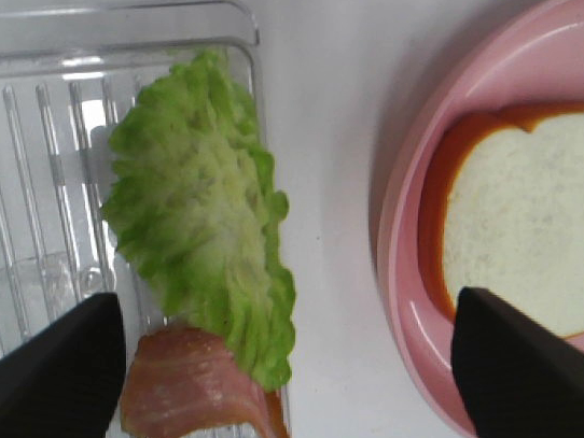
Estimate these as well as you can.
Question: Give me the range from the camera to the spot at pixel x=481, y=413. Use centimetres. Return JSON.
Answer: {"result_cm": 11.1}

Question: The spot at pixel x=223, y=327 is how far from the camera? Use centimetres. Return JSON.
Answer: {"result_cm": 21.3}

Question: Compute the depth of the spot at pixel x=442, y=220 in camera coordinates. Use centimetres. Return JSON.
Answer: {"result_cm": 21.6}

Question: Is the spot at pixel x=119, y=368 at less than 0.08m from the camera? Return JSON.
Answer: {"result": false}

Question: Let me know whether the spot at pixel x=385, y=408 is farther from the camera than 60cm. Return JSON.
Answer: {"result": false}

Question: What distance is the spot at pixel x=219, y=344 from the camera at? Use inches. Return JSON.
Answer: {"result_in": 8.8}

